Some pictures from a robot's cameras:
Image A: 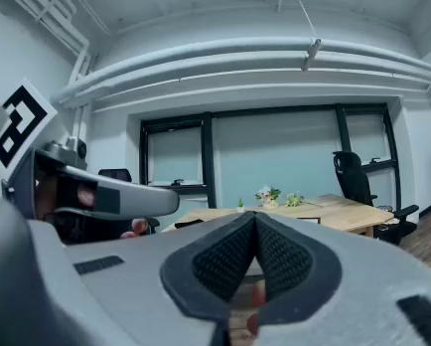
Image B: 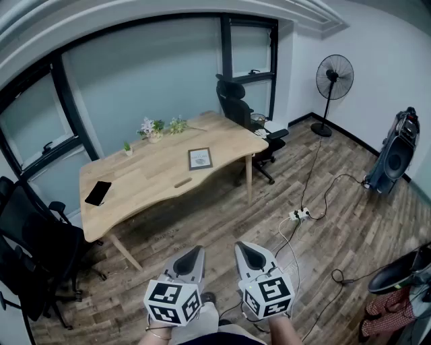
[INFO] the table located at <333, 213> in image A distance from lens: 0.79 m.
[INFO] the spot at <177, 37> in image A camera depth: 1.45 m.
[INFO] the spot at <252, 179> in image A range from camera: 1.72 m.
